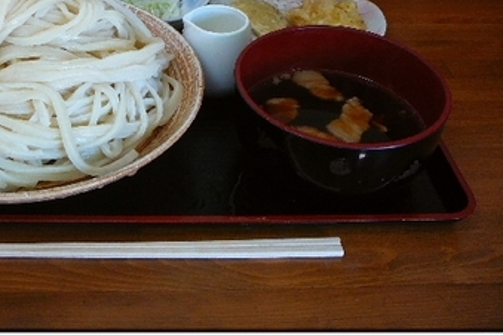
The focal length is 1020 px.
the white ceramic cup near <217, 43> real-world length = 6 centimetres
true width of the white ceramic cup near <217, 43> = 4 centimetres
